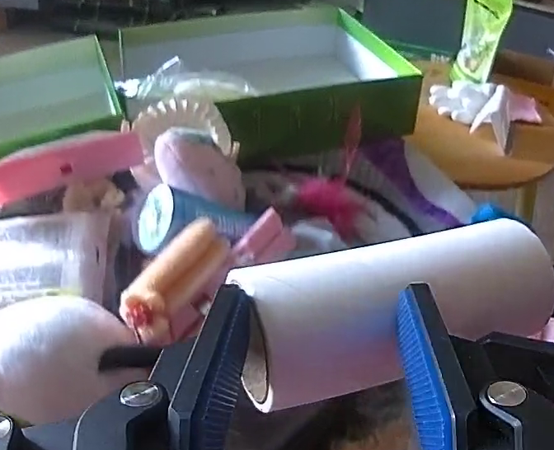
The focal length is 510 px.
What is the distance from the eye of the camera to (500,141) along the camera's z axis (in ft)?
2.19

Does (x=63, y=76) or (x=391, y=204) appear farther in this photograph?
(x=63, y=76)

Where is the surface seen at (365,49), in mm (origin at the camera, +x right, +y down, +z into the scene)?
(98, -197, 540)

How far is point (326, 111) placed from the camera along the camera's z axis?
1.438 feet

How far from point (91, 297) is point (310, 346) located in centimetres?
16.2

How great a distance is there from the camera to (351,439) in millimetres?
211

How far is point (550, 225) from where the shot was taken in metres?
1.15

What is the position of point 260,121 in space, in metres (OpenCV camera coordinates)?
(-0.014, -0.087, 0.423)

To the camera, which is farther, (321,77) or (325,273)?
(321,77)

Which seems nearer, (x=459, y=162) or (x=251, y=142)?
(x=251, y=142)

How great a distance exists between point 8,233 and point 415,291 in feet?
0.79

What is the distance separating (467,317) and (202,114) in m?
0.29

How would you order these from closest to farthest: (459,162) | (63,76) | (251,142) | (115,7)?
(251,142), (63,76), (459,162), (115,7)

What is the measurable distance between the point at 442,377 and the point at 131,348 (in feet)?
0.42

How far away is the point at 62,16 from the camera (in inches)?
74.38

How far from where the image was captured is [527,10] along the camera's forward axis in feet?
4.10

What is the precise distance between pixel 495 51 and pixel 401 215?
491 millimetres

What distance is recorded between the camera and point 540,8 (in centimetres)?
123.4

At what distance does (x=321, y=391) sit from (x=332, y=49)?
565 millimetres

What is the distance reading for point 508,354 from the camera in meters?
0.11

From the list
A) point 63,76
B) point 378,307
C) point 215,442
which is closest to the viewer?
point 215,442

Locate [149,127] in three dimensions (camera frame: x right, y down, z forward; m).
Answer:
(-0.096, -0.071, 0.368)

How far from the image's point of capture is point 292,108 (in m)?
0.42
